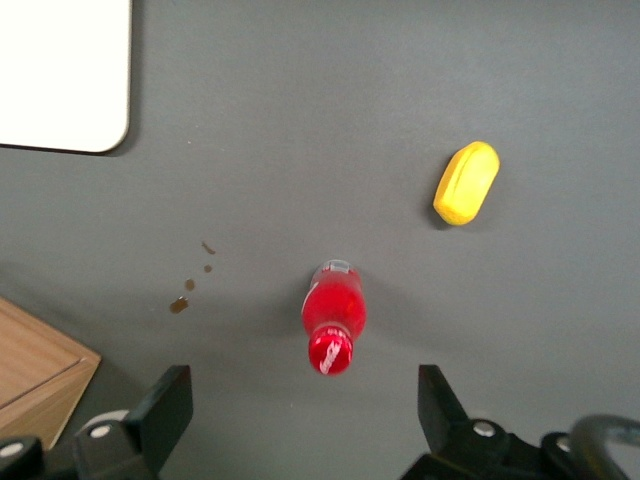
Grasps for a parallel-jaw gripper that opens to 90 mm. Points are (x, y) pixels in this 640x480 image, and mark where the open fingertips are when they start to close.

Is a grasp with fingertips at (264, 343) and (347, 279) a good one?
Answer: No

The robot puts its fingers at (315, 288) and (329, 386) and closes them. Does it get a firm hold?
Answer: Yes

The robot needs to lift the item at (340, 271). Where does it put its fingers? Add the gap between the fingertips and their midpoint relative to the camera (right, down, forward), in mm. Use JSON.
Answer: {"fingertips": [[301, 331], [361, 342]], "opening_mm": 43, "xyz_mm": [5, 67, 268]}

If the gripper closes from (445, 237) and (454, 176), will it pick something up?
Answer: No

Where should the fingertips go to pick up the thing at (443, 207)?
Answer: [[432, 170], [490, 195]]

